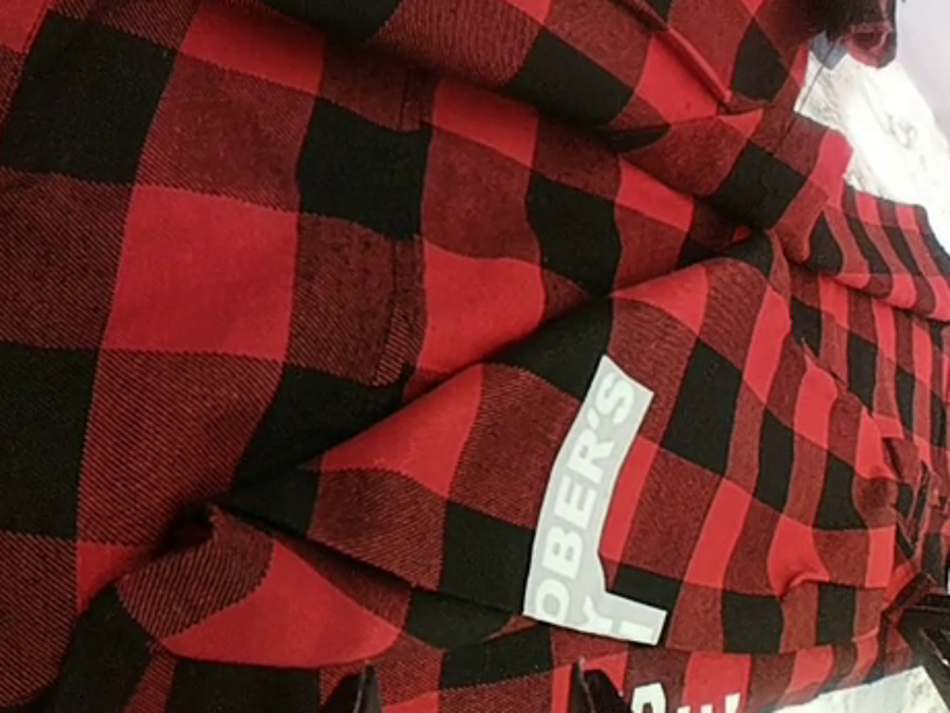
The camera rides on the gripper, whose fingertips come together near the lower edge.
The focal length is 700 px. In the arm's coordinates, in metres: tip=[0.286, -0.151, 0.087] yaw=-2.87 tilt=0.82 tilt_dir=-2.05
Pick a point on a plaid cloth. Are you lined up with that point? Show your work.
Plaid cloth: pixel (338, 264)
Spot straight below the gripper: (342, 634)
Error right in the image ≈ 0.007 m
Error up in the image ≈ 0.079 m
Image right, in the arm's axes = (cos(yaw), sin(yaw)) = (cos(-2.87), sin(-2.87)) = (-0.963, -0.268)
Image up, in the arm's axes = (-sin(yaw), cos(yaw)) = (0.268, -0.963)
Move = error right · image right + error up · image up = 0.007 · (-0.963, -0.268) + 0.079 · (0.268, -0.963) = (0.014, -0.078) m
Target = tip + move = (0.286, -0.151) + (0.014, -0.078) = (0.300, -0.229) m
Distance to move = √(0.014² + (-0.078)²) = 0.079 m
Lined up (within 0.02 m)? 0.079 ≥ 0.02, so no
